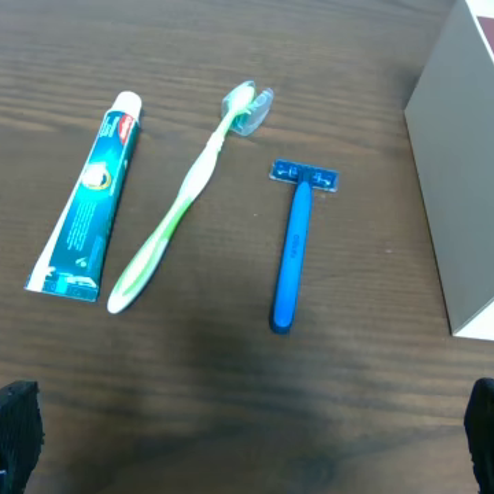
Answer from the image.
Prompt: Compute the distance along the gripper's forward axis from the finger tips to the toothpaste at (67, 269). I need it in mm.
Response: Roughly 121mm.

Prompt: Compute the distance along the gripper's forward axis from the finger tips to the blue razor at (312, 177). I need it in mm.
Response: Roughly 200mm.

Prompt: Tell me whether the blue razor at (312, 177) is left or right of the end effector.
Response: The answer is right.

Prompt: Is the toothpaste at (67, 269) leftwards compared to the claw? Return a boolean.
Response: True

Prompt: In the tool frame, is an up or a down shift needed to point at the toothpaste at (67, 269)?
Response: It's down in the gripper's frame.

